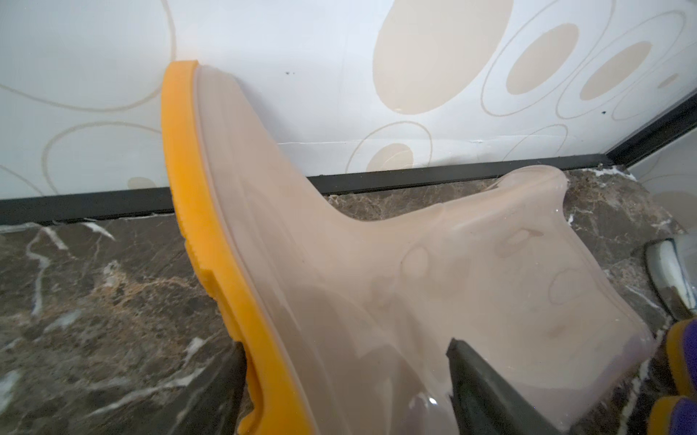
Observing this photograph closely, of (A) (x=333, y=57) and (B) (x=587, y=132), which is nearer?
(A) (x=333, y=57)

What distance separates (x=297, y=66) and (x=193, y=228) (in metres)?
0.124

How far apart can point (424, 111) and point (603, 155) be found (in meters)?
0.399

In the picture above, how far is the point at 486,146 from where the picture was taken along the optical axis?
0.969 ft

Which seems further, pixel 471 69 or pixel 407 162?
pixel 407 162

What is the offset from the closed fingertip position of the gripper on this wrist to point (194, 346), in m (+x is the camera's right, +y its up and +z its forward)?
(-0.084, -0.017, 0.040)

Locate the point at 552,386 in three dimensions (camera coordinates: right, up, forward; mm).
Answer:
(145, -112, 171)

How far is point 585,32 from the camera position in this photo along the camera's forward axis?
0.668 ft

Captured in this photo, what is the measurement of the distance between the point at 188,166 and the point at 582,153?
525mm

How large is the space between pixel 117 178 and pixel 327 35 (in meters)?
0.182

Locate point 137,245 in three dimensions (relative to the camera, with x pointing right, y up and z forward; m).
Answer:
(-0.131, -0.017, 0.153)

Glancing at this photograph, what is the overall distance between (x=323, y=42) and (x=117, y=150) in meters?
0.157

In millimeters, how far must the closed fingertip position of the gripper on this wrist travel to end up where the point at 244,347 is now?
38

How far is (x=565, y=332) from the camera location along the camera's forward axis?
7.62 inches

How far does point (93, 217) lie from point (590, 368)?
0.373 meters

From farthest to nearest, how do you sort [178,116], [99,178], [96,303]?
[99,178], [96,303], [178,116]

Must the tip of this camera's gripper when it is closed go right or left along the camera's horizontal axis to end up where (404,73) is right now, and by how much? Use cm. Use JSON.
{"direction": "right", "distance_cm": 4.6}

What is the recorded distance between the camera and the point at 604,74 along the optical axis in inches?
9.99

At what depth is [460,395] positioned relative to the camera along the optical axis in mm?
91

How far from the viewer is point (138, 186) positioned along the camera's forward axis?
0.194 metres

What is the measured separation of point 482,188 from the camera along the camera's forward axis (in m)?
0.261

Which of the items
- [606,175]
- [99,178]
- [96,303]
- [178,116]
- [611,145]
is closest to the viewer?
[178,116]

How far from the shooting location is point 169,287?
14.6cm

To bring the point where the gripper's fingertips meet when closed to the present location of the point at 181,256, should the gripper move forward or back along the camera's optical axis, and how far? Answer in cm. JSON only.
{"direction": "forward", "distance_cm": 6.1}

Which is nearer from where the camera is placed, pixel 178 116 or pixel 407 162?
pixel 178 116

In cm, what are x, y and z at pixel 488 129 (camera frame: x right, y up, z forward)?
(16.0, 9.2, 27.4)

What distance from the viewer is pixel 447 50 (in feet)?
0.602
